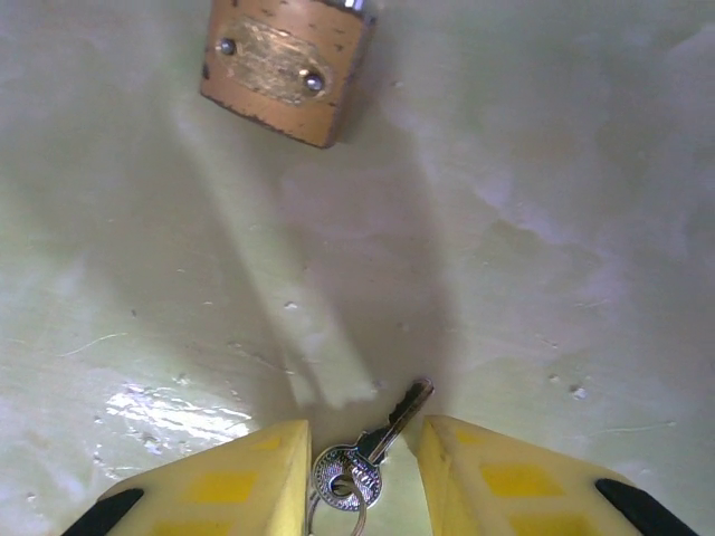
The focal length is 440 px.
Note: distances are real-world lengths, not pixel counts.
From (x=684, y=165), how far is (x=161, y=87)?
11.6 cm

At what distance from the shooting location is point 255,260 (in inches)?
3.84

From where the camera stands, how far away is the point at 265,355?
9.7cm

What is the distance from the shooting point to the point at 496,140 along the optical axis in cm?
9.4

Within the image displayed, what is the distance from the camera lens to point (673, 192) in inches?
3.58

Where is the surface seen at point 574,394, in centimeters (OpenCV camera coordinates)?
(4.6, 2.7, 9.2)

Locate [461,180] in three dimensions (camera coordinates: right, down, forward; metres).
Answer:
(0.022, -0.019, 0.094)

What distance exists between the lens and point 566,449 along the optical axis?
92mm

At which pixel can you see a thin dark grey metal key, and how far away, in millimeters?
(393, 427), 94 millimeters

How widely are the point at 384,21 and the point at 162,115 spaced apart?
5.5cm

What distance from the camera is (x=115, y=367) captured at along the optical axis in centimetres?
10.0

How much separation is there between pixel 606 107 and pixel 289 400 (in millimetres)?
93

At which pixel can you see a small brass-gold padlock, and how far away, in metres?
[285, 69], 0.081 metres

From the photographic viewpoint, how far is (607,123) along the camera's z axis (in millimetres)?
92

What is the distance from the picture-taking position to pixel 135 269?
100 millimetres

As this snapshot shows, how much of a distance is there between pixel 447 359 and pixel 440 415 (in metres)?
0.012

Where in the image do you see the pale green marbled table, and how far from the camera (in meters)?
[536,223], 0.093 meters
